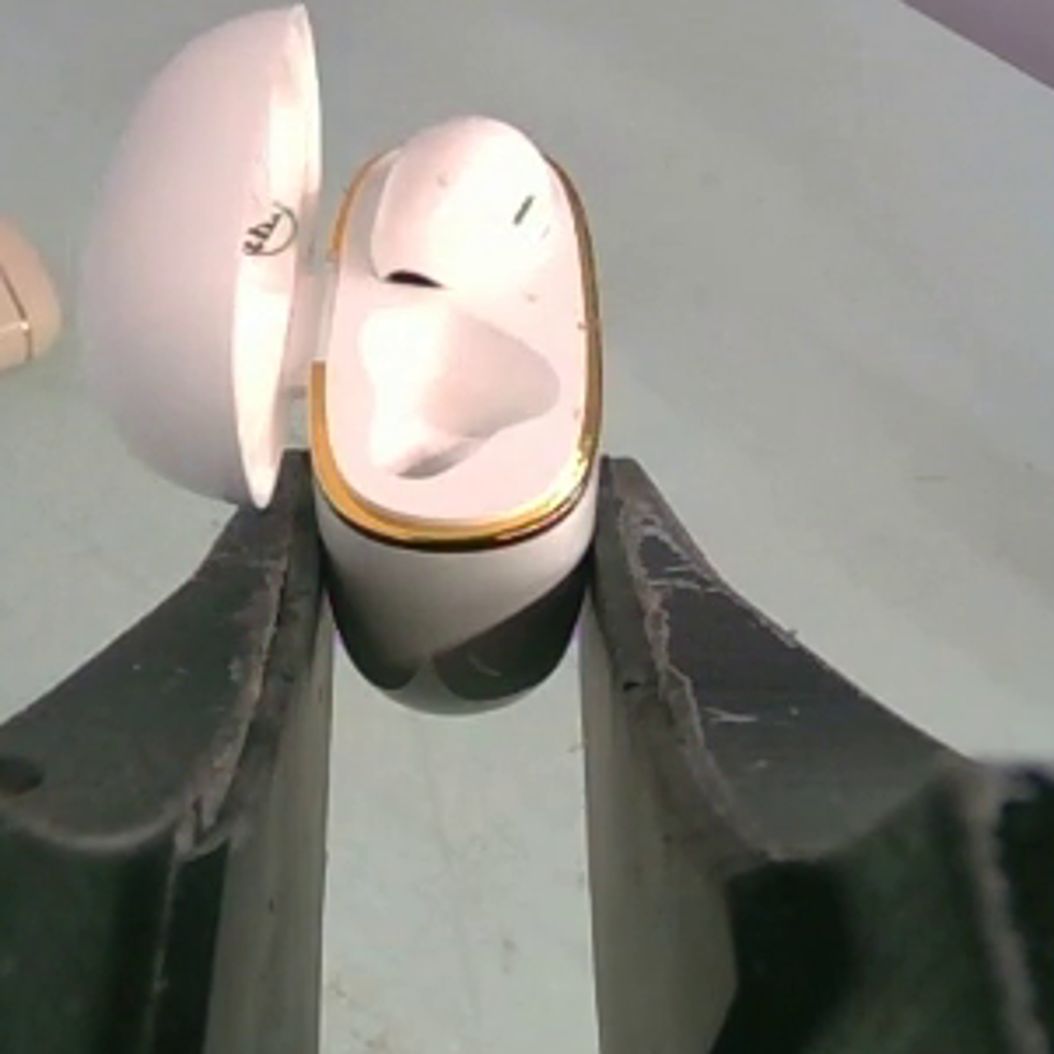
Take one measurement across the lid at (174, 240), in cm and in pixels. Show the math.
Real size ~ 1.7 cm
Endpoints: (91, 227), (302, 261)
Apparent size = sqrt((302 - 91)**2 + (261 - 227)**2) = 214 px
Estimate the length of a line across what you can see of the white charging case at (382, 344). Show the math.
Real size ~ 4.8 cm
Endpoints: (138, 111), (589, 541)
Apparent size = sqrt((589 - 138)**2 + (541 - 111)**2) = 623 px
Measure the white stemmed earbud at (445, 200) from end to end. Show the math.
Real size ~ 1.5 cm
Endpoints: (384, 188), (559, 223)
Apparent size = sqrt((559 - 384)**2 + (223 - 188)**2) = 178 px
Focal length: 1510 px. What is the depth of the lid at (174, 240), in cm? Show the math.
Depth = focal length * real size / apparent size = 1510 * 1.7 / 214 = 12.0 cm
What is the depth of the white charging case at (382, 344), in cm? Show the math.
Depth = focal length * real size / apparent size = 1510 * 4.8 / 623 = 11.6 cm
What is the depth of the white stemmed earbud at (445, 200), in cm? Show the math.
Depth = focal length * real size / apparent size = 1510 * 1.5 / 178 = 12.7 cm
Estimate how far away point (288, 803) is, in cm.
9.0
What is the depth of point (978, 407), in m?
0.52
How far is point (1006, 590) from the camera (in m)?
0.46
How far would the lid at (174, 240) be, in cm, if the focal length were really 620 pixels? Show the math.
Depth = focal length * real size / apparent size = 620 * 1.7 / 214 = 4.9 cm
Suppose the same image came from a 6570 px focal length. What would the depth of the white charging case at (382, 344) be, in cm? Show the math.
Depth = focal length * real size / apparent size = 6570 * 4.8 / 623 = 50.6 cm
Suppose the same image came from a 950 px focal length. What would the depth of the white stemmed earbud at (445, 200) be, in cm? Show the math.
Depth = focal length * real size / apparent size = 950 * 1.5 / 178 = 8.0 cm
